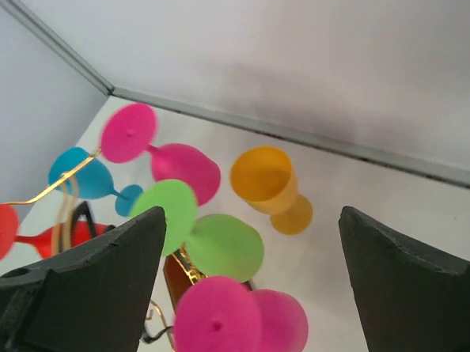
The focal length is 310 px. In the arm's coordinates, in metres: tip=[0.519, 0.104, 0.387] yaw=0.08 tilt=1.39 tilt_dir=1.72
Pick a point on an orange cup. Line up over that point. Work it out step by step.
Orange cup: at (263, 173)
Spot straight below the gripper: (336, 296)
Error right in the image: about -0.072 m
Error up in the image: about 0.158 m
Image right, in the arm's axes = (cos(yaw), sin(yaw)) = (cos(0.08), sin(0.08)) = (0.997, 0.080)
Image up, in the arm's axes = (-sin(yaw), cos(yaw)) = (-0.080, 0.997)
Move = error right * image right + error up * image up = -0.072 * (0.997, 0.080) + 0.158 * (-0.080, 0.997) = (-0.084, 0.152) m
New position = tip + move = (0.519, 0.104) + (-0.084, 0.152) = (0.435, 0.256) m
Length of the move = sqrt((-0.084)^2 + 0.152^2) = 0.174 m
Already lined up (within 0.02 m)? 0.174 >= 0.02, so no
